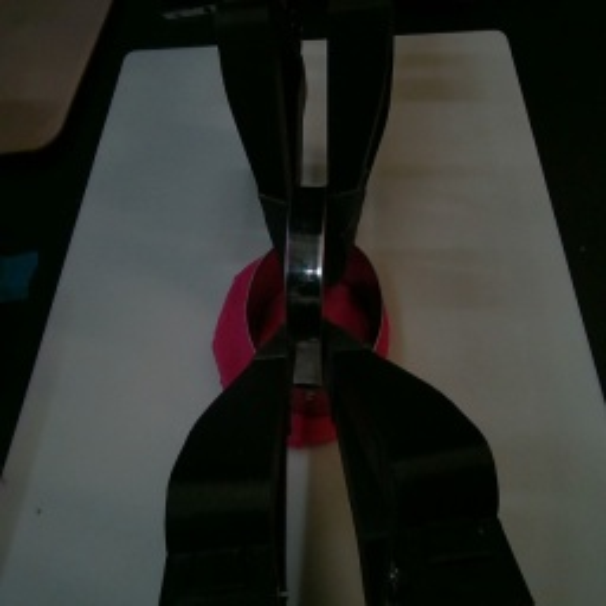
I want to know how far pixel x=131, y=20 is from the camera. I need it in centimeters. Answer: 21.0 cm
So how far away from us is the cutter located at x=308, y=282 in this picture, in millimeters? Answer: 110 mm
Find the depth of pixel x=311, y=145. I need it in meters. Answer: 0.186 m
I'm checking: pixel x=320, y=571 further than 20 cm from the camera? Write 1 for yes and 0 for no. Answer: 0
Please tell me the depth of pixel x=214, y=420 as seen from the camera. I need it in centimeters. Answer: 9.0 cm
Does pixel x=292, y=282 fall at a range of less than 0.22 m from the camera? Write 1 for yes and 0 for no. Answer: 1
